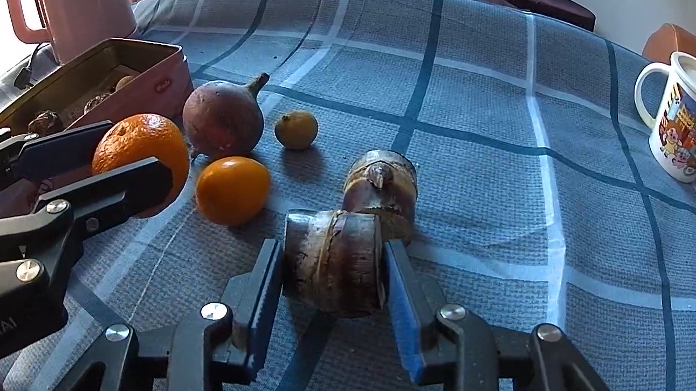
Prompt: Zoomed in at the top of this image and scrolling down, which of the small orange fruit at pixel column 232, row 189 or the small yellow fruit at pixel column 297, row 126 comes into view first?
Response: the small yellow fruit

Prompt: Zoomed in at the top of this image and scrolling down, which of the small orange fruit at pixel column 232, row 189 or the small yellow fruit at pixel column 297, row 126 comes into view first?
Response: the small yellow fruit

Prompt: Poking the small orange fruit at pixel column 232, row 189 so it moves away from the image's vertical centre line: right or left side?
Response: right

